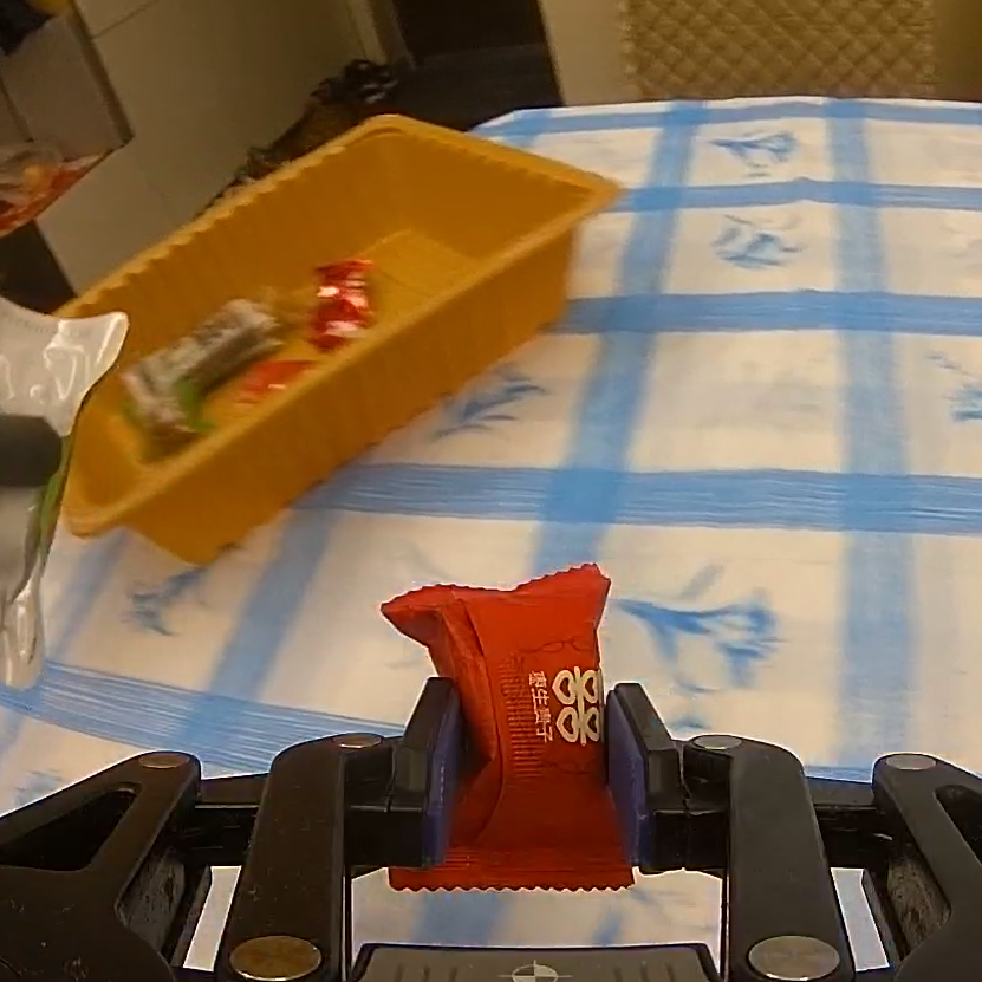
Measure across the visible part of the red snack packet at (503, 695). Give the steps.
Actual size ≈ 4.9 cm
Endpoints: (500, 591), (511, 887)
Size in the image = √((511 − 500)² + (887 − 591)²) = 296 px
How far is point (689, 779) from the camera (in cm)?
9.8
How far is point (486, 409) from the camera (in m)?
0.392
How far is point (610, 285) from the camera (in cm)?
44.0
